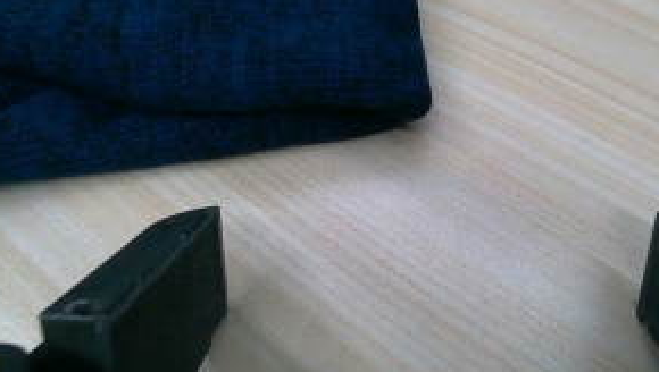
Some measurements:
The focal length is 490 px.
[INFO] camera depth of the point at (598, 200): 0.106 metres.
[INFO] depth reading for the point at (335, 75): 0.111 metres.
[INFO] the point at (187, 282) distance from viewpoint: 0.076 metres.
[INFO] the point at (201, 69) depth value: 0.114 metres.
